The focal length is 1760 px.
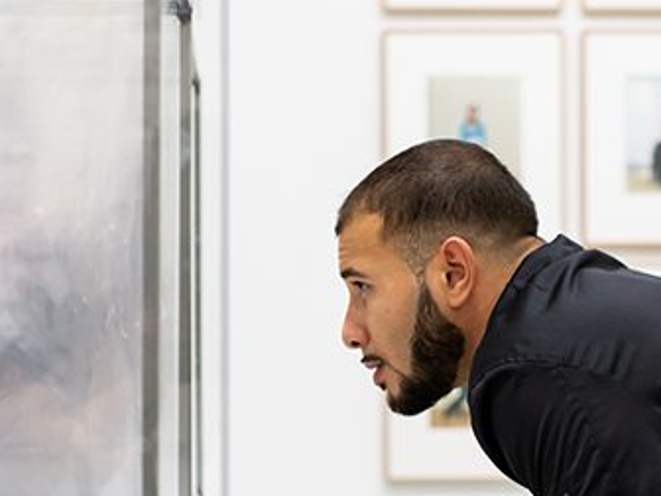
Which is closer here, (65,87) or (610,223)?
(65,87)

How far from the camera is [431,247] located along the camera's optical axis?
1.84 metres

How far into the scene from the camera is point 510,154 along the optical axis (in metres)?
4.90

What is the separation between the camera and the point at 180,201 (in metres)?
1.74

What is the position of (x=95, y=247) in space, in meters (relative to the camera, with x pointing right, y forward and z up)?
(-0.19, 1.40, 0.00)

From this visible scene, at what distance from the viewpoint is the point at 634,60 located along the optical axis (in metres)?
4.92

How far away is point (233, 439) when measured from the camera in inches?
188

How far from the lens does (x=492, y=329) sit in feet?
5.79

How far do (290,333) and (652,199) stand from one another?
1.08 metres

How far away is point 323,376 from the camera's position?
489 centimetres

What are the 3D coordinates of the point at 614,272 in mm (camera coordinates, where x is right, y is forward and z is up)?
(302, 1861, -26)

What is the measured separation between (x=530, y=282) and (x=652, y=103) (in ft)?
10.6

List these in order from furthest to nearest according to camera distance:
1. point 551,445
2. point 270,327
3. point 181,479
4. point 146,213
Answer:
point 270,327
point 181,479
point 551,445
point 146,213

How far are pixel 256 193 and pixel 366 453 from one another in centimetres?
79

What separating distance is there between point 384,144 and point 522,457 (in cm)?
319

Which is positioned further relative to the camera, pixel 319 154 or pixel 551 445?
pixel 319 154

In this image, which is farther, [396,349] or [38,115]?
[396,349]

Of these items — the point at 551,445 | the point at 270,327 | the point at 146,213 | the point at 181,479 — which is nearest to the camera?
the point at 146,213

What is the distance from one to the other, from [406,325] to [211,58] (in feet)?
6.55

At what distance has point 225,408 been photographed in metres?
1.95

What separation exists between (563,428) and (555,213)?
328 centimetres

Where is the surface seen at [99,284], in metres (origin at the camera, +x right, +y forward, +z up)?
(-0.19, 1.41, -0.03)

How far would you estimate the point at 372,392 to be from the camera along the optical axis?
4.89 meters
